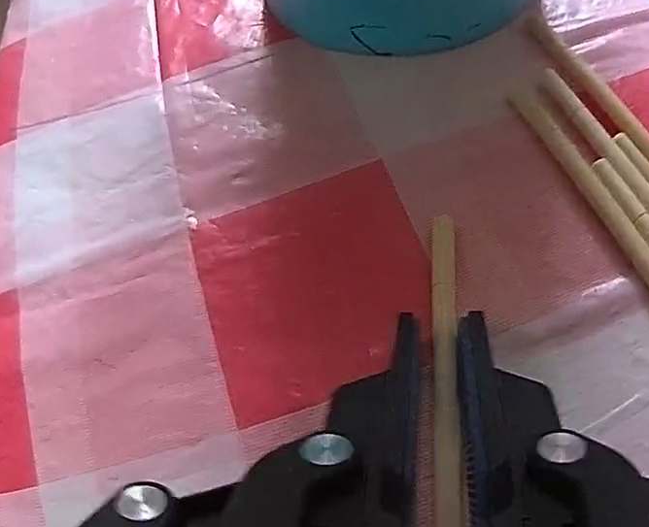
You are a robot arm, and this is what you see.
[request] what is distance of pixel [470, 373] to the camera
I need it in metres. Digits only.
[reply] 0.103
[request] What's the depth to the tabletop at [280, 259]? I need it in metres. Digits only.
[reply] 0.149
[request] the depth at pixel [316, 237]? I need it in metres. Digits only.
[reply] 0.150
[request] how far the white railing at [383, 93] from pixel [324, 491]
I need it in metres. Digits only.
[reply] Not visible.
